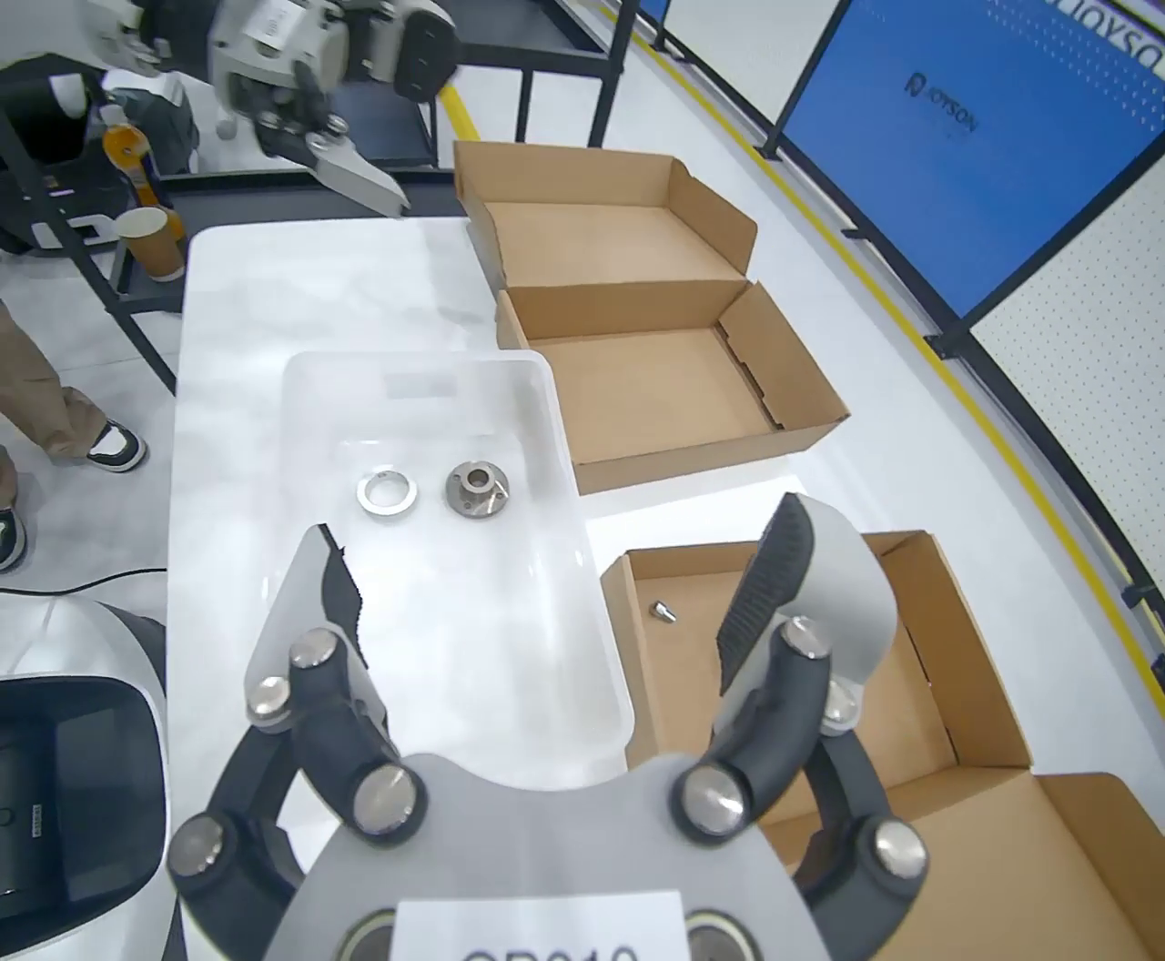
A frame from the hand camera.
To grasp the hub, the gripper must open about 2.1 in.
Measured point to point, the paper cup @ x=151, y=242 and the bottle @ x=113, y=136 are 6.1 in apart.
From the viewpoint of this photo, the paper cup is 24.9 in away.
